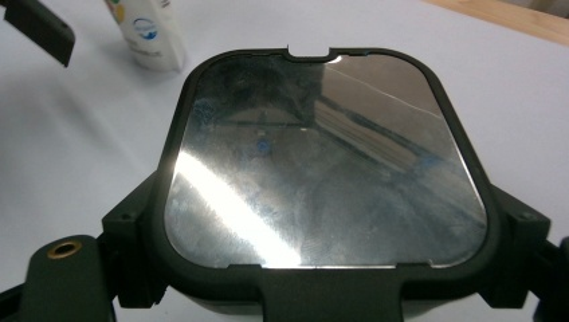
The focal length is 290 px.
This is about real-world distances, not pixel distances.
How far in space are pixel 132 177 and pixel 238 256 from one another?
17.5cm

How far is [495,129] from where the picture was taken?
20.4cm

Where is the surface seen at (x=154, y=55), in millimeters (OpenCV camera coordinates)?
(-114, -93, 256)

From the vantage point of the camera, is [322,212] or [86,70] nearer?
[322,212]

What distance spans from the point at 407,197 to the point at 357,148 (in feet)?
0.06

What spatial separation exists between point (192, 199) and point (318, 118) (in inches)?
1.64

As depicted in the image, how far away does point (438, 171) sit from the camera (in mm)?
76

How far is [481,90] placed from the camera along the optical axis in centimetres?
22.7

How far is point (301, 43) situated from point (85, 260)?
0.26 meters

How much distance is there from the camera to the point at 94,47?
30.7 cm

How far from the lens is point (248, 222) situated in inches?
2.67

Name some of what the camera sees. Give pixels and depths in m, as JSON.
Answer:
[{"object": "carton", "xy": [152, 32], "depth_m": 0.242}]

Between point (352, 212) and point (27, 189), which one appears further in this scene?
point (27, 189)

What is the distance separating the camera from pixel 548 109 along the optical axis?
8.28 inches

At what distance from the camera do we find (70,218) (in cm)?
19.2

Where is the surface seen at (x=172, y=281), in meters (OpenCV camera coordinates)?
(-0.023, 0.025, 0.061)

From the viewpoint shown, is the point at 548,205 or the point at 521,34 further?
the point at 521,34

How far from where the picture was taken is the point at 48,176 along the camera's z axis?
0.700 ft
